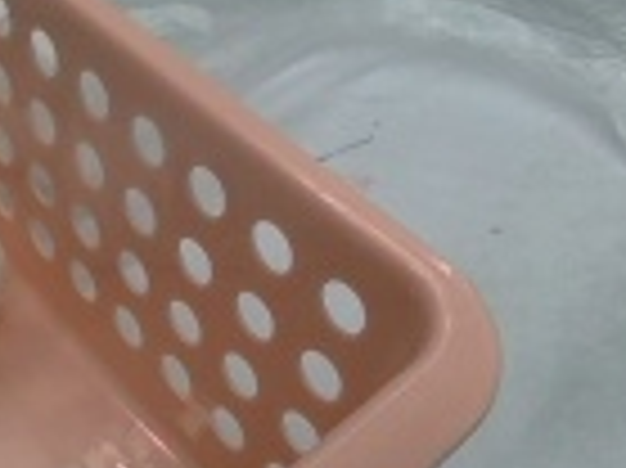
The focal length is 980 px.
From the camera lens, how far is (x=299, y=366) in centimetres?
15.4

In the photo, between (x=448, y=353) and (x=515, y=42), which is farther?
(x=515, y=42)

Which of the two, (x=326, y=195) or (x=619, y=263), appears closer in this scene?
(x=326, y=195)

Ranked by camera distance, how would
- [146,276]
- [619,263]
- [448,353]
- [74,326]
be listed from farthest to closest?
[619,263] > [74,326] > [146,276] > [448,353]

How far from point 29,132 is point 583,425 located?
0.135 m

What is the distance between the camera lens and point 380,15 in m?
0.320

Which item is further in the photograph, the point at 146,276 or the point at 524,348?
the point at 524,348

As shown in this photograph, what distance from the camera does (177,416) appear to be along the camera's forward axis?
7.42 inches

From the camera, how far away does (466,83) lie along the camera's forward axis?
11.96 inches

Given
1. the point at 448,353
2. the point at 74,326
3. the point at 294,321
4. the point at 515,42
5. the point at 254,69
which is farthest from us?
the point at 515,42

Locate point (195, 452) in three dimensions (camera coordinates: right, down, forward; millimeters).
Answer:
(-23, 43, 190)

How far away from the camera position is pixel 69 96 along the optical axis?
172 mm

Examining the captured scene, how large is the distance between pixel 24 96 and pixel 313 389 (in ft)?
0.263

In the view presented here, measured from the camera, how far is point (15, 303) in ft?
0.698

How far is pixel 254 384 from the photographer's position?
17.3 centimetres

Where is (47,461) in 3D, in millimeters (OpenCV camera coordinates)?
(-53, 45, 189)

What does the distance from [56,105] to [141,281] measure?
36mm

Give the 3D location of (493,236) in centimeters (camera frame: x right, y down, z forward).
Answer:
(4.6, 0.1, 25.9)

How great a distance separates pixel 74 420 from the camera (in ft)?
0.644

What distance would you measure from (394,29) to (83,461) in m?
0.182

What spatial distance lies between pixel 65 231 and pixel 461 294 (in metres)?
0.095

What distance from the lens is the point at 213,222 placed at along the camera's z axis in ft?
0.512

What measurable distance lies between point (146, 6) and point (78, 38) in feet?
0.491
